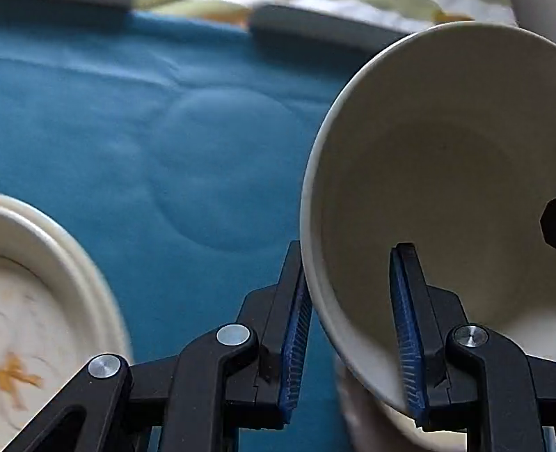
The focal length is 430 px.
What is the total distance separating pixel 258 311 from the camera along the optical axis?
8.9 centimetres

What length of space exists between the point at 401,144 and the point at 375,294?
0.153ft

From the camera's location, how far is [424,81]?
0.360 feet

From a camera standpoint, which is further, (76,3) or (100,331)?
(76,3)

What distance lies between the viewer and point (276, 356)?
0.256ft

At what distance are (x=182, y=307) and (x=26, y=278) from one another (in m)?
0.099

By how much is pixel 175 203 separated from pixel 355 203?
180mm

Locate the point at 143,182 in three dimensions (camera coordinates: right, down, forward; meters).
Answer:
(-0.091, -0.026, 0.279)

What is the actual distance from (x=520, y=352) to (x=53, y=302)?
235 millimetres

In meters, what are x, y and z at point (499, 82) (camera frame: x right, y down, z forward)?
(0.065, -0.041, 0.109)

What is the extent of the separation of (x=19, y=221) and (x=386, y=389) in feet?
0.686

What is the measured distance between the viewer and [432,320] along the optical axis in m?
0.080

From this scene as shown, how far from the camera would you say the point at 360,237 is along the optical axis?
128 millimetres

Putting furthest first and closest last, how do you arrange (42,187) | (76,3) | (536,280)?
1. (76,3)
2. (42,187)
3. (536,280)

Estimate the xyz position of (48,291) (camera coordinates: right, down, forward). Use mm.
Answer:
(-135, 43, 224)

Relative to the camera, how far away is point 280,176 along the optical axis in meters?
0.303

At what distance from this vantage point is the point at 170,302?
0.260 meters

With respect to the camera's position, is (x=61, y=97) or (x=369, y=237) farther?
(x=61, y=97)

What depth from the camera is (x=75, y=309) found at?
219 millimetres

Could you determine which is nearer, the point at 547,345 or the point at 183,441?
the point at 183,441

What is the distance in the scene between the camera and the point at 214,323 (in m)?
0.261

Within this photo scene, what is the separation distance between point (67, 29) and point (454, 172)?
12.62 inches

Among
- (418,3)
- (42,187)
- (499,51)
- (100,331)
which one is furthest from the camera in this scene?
(418,3)
